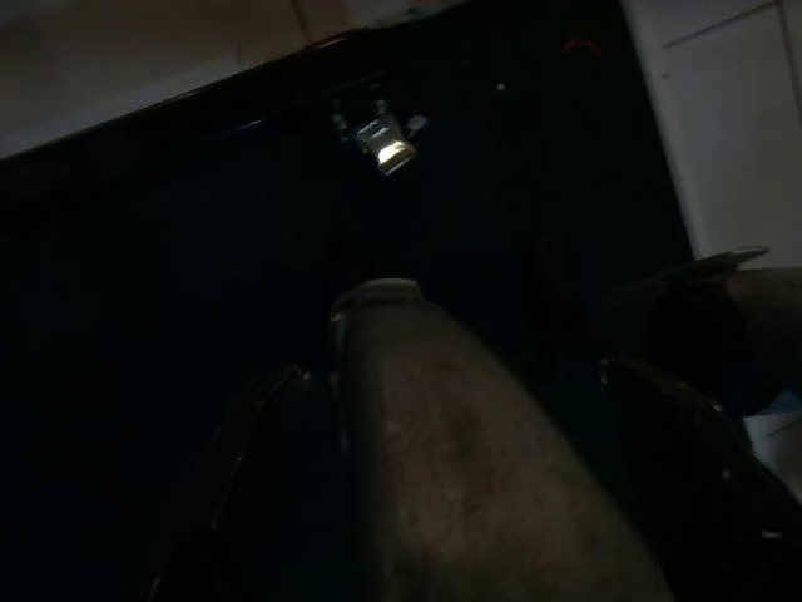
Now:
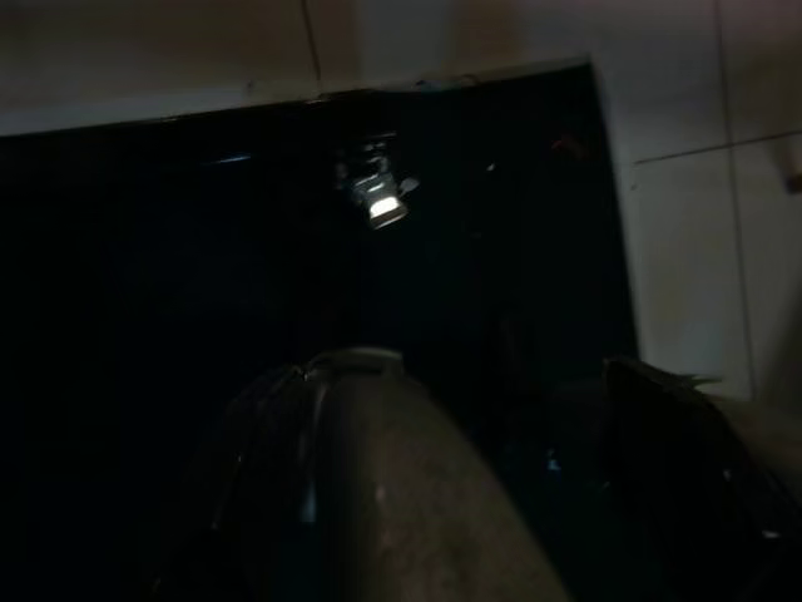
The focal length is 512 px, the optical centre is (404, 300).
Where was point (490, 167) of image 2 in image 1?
[500, 86]
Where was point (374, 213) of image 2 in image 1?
[381, 160]
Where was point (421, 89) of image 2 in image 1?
[413, 17]
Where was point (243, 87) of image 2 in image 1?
[233, 56]
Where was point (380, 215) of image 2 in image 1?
[387, 160]
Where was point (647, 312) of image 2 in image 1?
[698, 210]
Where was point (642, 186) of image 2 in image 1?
[675, 71]
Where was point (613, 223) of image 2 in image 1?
[647, 120]
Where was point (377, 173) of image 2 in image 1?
[377, 118]
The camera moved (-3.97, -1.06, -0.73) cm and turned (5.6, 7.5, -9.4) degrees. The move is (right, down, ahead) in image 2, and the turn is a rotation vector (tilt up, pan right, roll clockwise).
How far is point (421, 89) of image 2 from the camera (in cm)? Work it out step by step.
Match in image 1: (413, 17)
Lens distortion: small
Without the rotation = (413, 17) rotated by (-5.6, -7.5, 9.4) degrees = (387, 78)
Shift in x = 387 − 421 = -34 px
Pixels from centre = 387 − 404 = -17 px
Depth = (focal length × move right − pixels from centre × move ahead) ÷ shift = (512 × (-3.97) − (-17) × (-0.73)) ÷ (-34) = (-2032.64 − 12.41) ÷ (-34) = -2045.05 ÷ (-34) = 60.1 cm
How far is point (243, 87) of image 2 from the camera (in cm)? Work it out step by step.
Match in image 1: (233, 56)
Lens distortion: small
Without the rotation = (233, 56) rotated by (-5.6, -7.5, 9.4) degrees = (204, 75)
Shift in x = 204 − 243 = -39 px
Pixels from centre = 204 − 404 = -200 px
Depth = (focal length × move right − pixels from centre × move ahead) ÷ shift = (512 × (-3.97) − (-200) × (-0.73)) ÷ (-39) = (-2032.64 − 146) ÷ (-39) = -2178.64 ÷ (-39) = 55.9 cm
